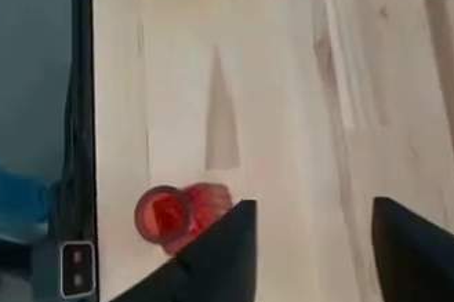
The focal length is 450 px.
Q1. Nudge the black frame rail at (79, 99) a little rightward in the picture: are the red vase at (169, 214) and the black frame rail at (79, 99) then further apart or closer together?
A1. closer together

Q2. If grasping right here misses the red vase at (169, 214), should the retry be further to the right or left in the camera view?
A2. left

Q3. Would a camera move just long enough to touch the black frame rail at (79, 99) be too short to touch the red vase at (169, 214)?
A3. no

Q4. Suppose the red vase at (169, 214) were placed in the black frame rail at (79, 99)'s spot. Would it appear larger in the camera image than it does now?
A4. no

Q5. If you spun the picture half a turn, which of the black frame rail at (79, 99) or the red vase at (169, 214) would sit higher in the frame?
A5. the red vase

